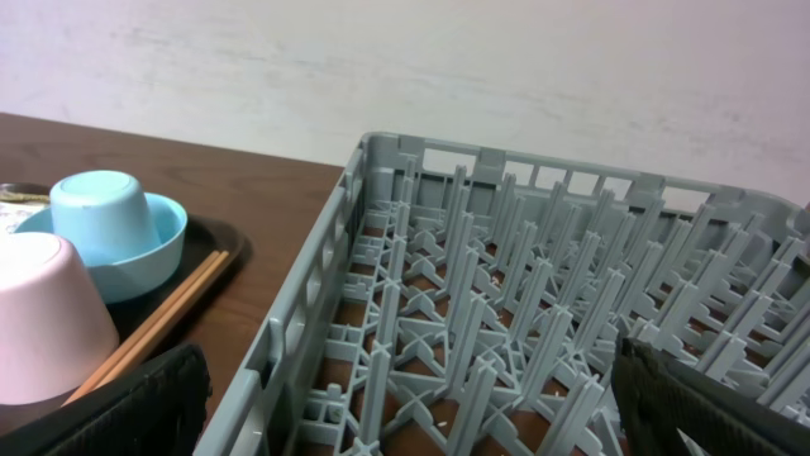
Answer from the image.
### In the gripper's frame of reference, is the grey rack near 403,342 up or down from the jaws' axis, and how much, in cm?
13.9 cm down

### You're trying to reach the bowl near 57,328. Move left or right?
left

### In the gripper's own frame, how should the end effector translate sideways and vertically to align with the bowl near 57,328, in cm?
20.0 cm left, 8.1 cm down

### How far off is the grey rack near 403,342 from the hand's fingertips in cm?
22.4 cm

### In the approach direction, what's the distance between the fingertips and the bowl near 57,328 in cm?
11.7 cm

